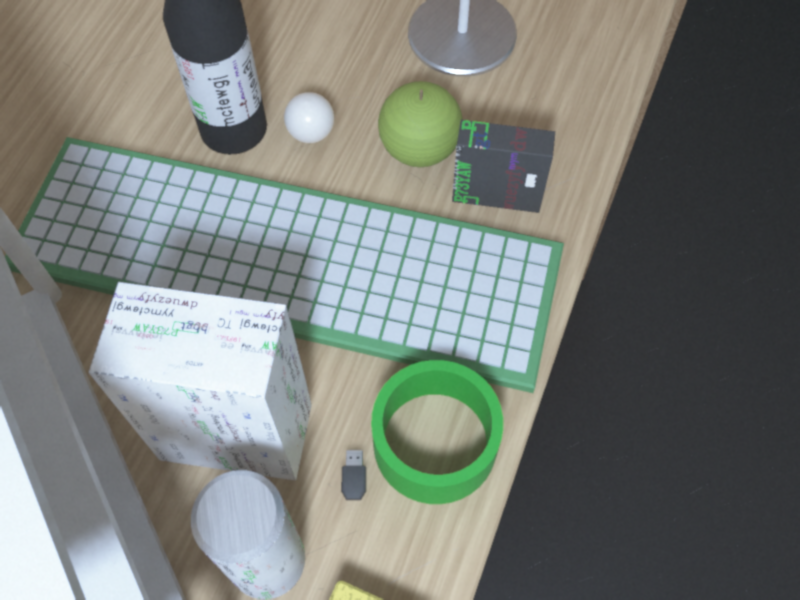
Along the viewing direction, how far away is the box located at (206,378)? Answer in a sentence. It's 51.4 centimeters away.
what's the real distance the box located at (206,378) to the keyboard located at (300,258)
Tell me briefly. Roughly 22.6 centimeters in a straight line.
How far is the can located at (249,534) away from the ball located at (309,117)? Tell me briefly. ~37.9 centimeters
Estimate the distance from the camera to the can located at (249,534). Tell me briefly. 50.9 centimeters.
